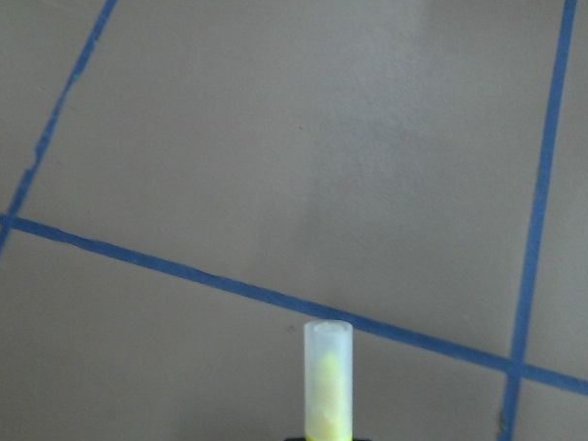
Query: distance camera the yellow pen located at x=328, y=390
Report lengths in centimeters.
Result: 13.9
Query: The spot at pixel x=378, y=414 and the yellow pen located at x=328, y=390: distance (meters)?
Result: 0.199
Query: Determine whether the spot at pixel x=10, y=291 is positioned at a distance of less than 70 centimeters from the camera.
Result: yep
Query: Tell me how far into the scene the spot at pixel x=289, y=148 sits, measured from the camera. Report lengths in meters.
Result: 0.372
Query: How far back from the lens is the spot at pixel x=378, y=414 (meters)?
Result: 0.314
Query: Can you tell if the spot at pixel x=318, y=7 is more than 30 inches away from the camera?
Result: nope
